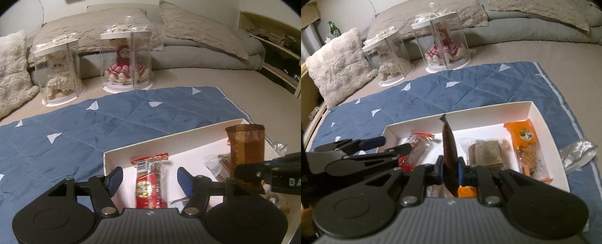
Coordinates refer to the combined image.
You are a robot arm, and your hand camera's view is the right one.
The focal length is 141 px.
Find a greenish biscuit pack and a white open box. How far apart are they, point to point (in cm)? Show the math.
Greenish biscuit pack: at (486, 153), depth ≈ 21.0 cm
White open box: at (541, 132), depth ≈ 21.0 cm
Difference in the image plane ≈ 10.9 cm
Depth difference = 21.0 − 21.0 = 0.0 cm
Total distance = √(difference in the image plane² + depth difference²) = √(10.9² + 0.0²) = 10.9 cm
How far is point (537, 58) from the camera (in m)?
0.435
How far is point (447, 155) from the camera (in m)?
0.112
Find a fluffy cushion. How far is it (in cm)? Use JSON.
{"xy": [339, 64], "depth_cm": 48.1}
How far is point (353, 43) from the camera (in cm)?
51.3
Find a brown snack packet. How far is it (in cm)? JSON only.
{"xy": [449, 143], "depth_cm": 11.1}
